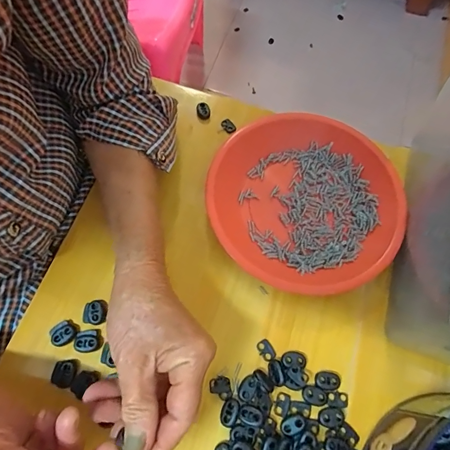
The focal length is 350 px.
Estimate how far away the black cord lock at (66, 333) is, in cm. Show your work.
Opposite edges: (52, 344), (74, 323)
Actual size ~ 2.7 cm
Size in pixels = sqrt((74 - 52)**2 + (344 - 323)**2) = 30 px
Depth = focal length * actual size / size in pixels = 350 * 2.7 / 30 = 31.5 cm
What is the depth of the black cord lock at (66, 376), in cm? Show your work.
Opposite edges: (72, 359), (60, 388)
Actual size ~ 2.7 cm
Size in pixels = sqrt((72 - 60)**2 + (388 - 359)**2) = 31 px
Depth = focal length * actual size / size in pixels = 350 * 2.7 / 31 = 30.5 cm
